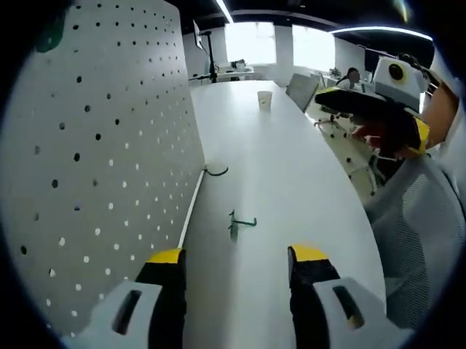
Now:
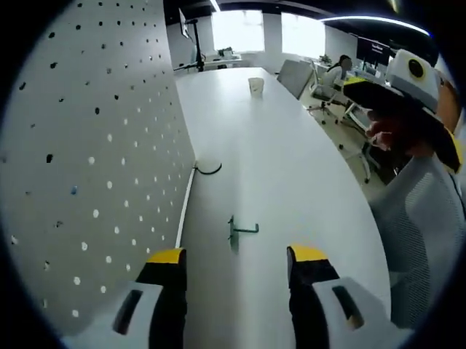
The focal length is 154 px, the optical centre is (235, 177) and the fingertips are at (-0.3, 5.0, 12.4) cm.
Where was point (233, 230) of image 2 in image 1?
[233, 221]
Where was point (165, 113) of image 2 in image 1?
[182, 120]
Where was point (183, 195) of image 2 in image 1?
[192, 193]
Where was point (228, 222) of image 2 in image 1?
[230, 215]
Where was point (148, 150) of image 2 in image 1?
[160, 156]
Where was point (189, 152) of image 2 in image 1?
[200, 155]
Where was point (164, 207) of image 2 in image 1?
[170, 209]
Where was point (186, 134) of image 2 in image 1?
[198, 139]
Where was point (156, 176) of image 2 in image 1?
[166, 180]
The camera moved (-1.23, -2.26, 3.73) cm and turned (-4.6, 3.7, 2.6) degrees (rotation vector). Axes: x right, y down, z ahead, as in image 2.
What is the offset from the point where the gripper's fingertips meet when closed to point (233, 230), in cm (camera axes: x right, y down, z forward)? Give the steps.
Same point in image 1: (233, 221)
Lens distortion: small
Without the rotation = (233, 221) rotated by (4.6, -3.7, -2.6) degrees = (225, 208)
Disparity in y = 208 - 230 = -22 px
Pixels from centre = 208 - 177 = 31 px
Depth = (focal length * move down - pixels from centre * move ahead) / disparity = (154 * (-2.26) - 31 * 3.73) / (-22) = (-348.04 - 115.63) / (-22) = -463.67 / (-22) = 21.1 cm
Right of the camera ≈ -0.2 cm
Down from the camera ≈ 7.5 cm
From the fingertips = (right, down, depth) - fingertips = (-0.2, 7.5, 21.1) - (-0.3, 5.0, 12.4) = (0.1, 2.5, 8.7) cm
Between the fingers? no
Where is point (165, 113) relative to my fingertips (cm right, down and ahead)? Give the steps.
Same point in image 1: (182, 120)
Lens distortion: too large to triangulate
Depth by eye ≈ 18.2 cm
Right of the camera ≈ -9.5 cm
Down from the camera ≈ -8.8 cm
From the fingertips = (right, down, depth) - fingertips = (-9.5, -8.8, 18.2) - (-0.3, 5.0, 12.4) = (-9.2, -13.8, 5.8) cm
Between the fingers? no
